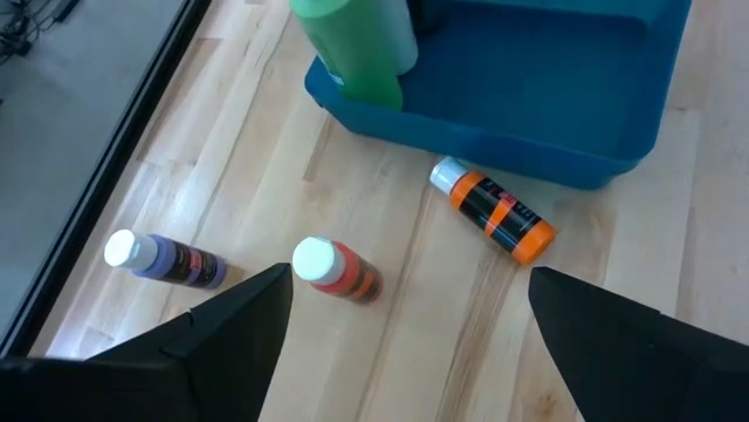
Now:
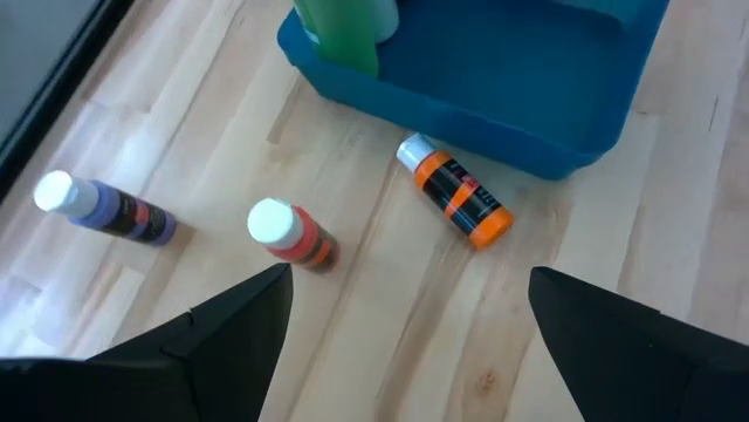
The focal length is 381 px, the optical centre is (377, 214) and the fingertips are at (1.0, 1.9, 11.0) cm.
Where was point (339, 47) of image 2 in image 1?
[363, 86]
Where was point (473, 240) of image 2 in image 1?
[516, 257]
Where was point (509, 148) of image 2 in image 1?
[542, 162]
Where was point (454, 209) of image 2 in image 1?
[493, 227]
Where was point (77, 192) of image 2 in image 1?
[139, 247]
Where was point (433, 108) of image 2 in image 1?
[461, 133]
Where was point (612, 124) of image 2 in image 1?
[647, 128]
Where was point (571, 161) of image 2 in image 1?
[608, 169]
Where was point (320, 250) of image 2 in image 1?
[363, 281]
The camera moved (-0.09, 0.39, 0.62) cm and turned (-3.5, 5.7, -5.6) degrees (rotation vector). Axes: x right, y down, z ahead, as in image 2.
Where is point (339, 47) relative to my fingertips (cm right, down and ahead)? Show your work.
Same point in image 1: (363, 86)
Lens distortion: small
Corrected for the turn = (363, 86) rotated by (3.5, -5.7, 5.6) degrees = (338, 56)
Disparity in y = 56 - 47 = 9 px, too small to triangulate
Estimated depth ≈ 28.3 cm
Right of the camera = (x - centre x) × depth / focal length = (339 - 377) × 28.3 / 381 = -2.8 cm
Down from the camera = (y - centre y) × depth / focal length = (47 - 214) × 28.3 / 381 = -12.4 cm
From the fingertips = (right, down, depth) - fingertips = (-2.8, -12.4, 28.3) - (1.0, 1.9, 11.0) = (-3.8, -14.3, 17.3) cm
If I closed now, would that point be between the fingertips? no
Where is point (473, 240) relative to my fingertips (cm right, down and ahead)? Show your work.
Same point in image 1: (516, 257)
Lens distortion: small
Corrected for the turn = (516, 257) rotated by (3.5, -5.7, 5.6) degrees = (470, 244)
Disparity in y = 244 - 240 = 4 px, too small to triangulate
Estimated depth ≈ 27.0 cm
Right of the camera = (x - centre x) × depth / focal length = (473 - 377) × 27.0 / 381 = 6.8 cm
Down from the camera = (y - centre y) × depth / focal length = (240 - 214) × 27.0 / 381 = 1.8 cm
From the fingertips = (right, down, depth) - fingertips = (6.8, 1.8, 27.0) - (1.0, 1.9, 11.0) = (5.8, -0.1, 16.0) cm
If I closed now, would that point be between the fingertips? no
